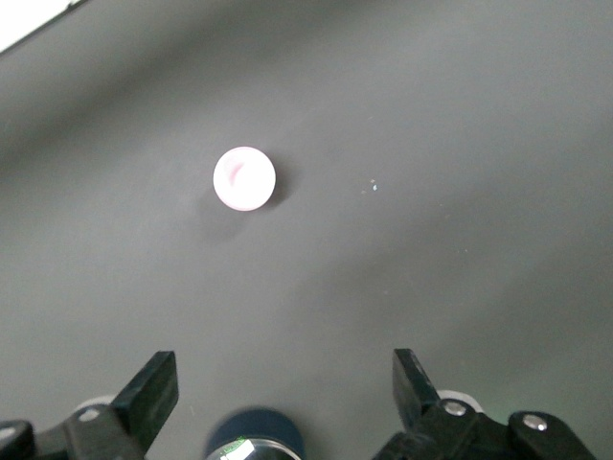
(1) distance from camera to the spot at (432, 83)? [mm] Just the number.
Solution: 562
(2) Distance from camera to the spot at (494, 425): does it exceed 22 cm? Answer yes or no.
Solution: no
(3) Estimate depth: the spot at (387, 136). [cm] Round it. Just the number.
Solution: 56
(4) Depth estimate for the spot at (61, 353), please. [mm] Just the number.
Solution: 544
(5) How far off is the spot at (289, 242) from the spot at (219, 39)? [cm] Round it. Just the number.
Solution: 31
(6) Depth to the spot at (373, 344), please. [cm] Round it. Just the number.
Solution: 59
